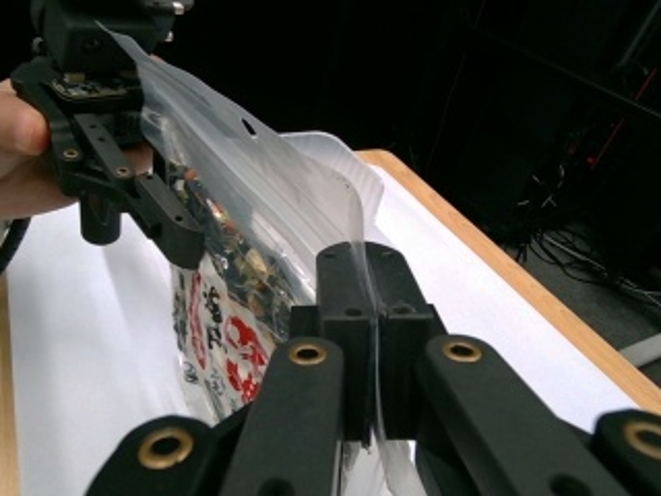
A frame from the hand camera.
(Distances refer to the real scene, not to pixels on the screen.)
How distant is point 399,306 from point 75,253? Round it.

0.44 m

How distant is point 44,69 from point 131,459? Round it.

0.23 m

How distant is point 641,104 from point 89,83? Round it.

1.23 m

